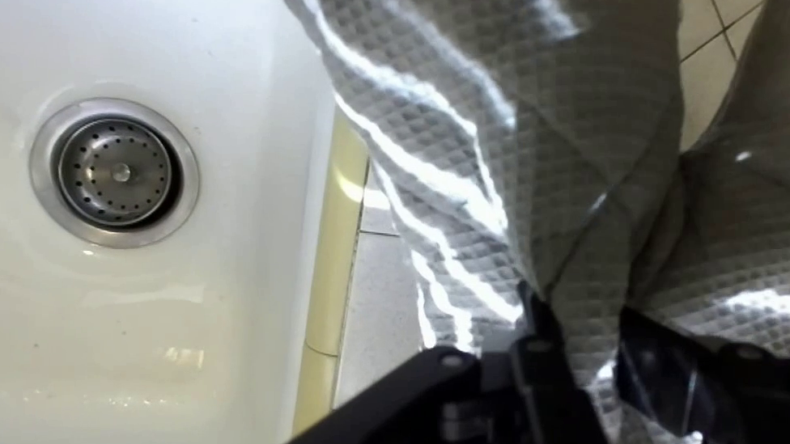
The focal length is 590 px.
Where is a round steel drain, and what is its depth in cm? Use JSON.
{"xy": [113, 169], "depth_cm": 44.9}
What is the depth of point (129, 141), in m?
0.445
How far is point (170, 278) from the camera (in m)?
0.480
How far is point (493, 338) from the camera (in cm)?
13.6
